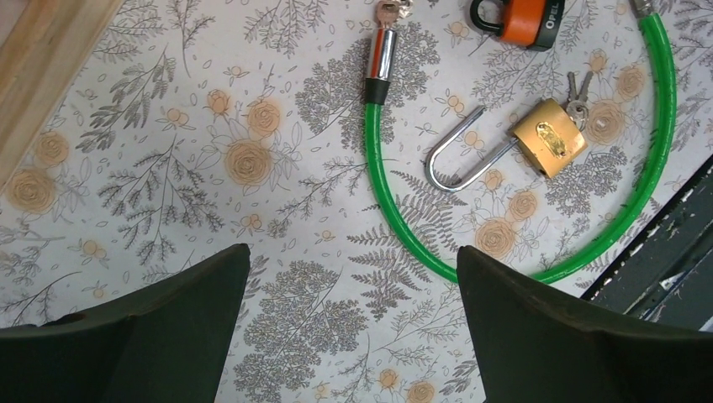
**Splitting the image down the middle, would the left piece hold less or more of the brass padlock at 553,143 than the right piece?**
less

**If y grows downward from the top of the photo, does the orange padlock at 528,28 have a smaller y than the brass padlock at 553,143?**
yes

**If the robot kept only the right half of the image, would the brass padlock at 553,143 still be visible?**
yes

